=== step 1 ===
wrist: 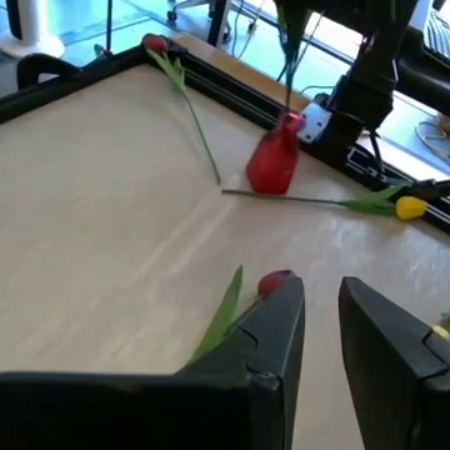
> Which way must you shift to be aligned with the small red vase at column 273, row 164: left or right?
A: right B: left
B: left
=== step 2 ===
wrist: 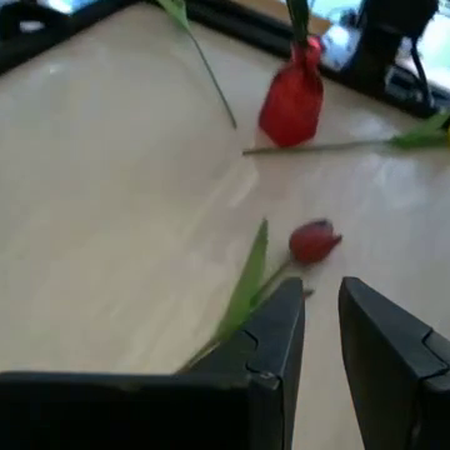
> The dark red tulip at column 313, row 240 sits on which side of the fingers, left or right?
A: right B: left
A: right
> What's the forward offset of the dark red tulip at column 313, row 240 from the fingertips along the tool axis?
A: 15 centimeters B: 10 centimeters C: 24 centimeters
C: 24 centimeters
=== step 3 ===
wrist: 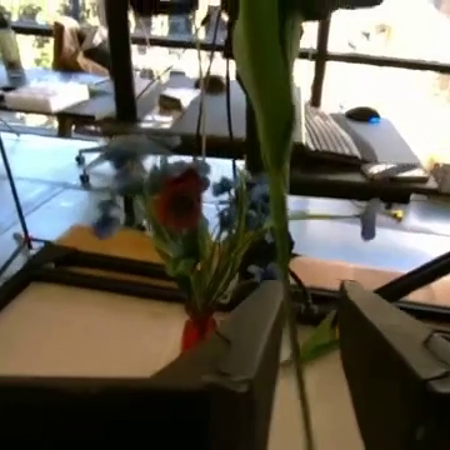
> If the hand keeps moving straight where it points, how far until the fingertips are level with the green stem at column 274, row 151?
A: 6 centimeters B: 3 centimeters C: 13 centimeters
B: 3 centimeters
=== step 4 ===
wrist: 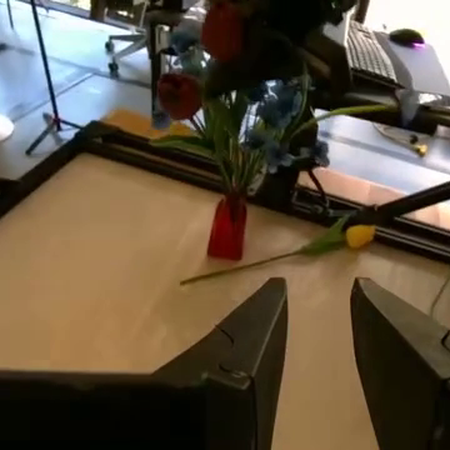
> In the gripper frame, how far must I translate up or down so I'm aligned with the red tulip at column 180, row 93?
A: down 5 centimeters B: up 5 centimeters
B: up 5 centimeters
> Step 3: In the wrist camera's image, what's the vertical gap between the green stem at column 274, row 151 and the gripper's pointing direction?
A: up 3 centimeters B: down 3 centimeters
A: up 3 centimeters
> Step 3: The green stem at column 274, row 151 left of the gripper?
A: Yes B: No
A: Yes
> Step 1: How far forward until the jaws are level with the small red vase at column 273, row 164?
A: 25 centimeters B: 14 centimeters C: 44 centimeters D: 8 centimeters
C: 44 centimeters
